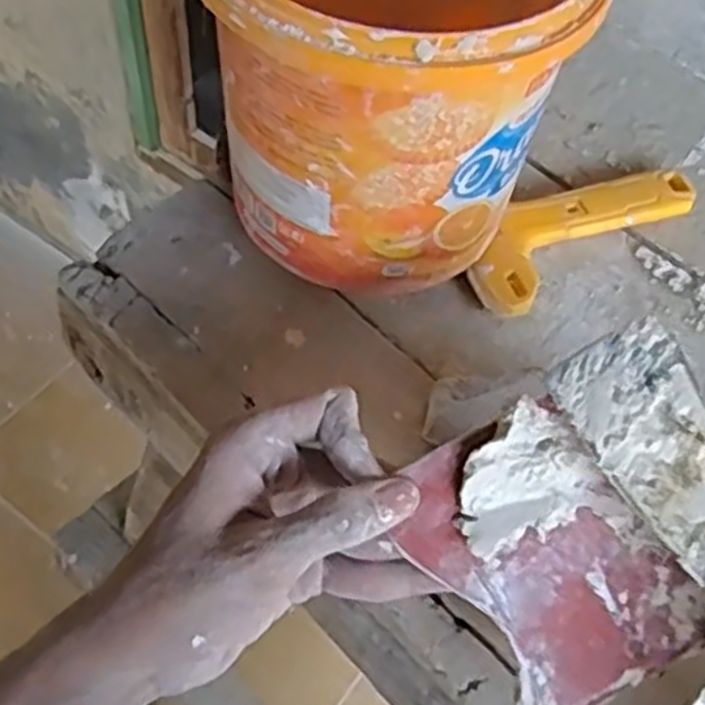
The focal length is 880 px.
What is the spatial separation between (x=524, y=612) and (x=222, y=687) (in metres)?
0.39

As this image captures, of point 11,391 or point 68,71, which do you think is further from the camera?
point 11,391

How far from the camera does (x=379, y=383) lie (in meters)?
0.42

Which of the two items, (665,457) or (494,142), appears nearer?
(665,457)

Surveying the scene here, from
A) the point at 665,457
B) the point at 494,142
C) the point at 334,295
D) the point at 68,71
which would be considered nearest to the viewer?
the point at 665,457

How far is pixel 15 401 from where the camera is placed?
1.60m

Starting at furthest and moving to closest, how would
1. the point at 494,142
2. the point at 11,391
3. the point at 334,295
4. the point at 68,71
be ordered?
the point at 11,391, the point at 68,71, the point at 334,295, the point at 494,142

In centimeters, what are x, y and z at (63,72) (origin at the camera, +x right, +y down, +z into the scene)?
(-45.9, -44.4, 136.5)

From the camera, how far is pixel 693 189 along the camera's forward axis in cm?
48.4

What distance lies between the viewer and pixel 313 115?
0.34m

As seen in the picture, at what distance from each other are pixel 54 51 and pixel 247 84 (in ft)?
3.73

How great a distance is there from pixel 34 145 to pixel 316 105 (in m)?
1.35

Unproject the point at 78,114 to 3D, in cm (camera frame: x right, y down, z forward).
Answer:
(-44.5, -38.7, 140.4)

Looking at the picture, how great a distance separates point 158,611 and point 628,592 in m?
0.16

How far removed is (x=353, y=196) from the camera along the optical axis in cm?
36.9

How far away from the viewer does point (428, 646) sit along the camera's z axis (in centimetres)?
35.3

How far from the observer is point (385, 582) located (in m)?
0.32

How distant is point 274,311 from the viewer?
0.44m

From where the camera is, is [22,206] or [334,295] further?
[22,206]

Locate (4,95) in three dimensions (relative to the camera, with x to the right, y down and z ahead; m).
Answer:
(-0.608, -0.448, 1.508)

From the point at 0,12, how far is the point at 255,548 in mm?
1319

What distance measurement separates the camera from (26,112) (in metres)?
1.48
